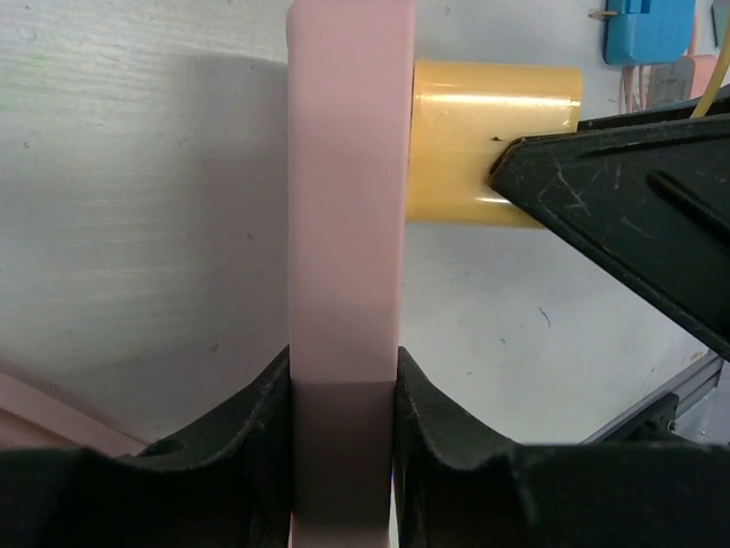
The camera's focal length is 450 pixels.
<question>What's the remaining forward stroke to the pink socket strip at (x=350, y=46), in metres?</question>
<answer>0.016 metres</answer>
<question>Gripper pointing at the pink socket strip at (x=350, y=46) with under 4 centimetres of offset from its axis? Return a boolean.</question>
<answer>false</answer>
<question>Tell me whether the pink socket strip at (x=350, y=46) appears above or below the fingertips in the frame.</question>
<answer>above</answer>
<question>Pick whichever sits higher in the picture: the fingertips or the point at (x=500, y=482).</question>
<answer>the fingertips</answer>
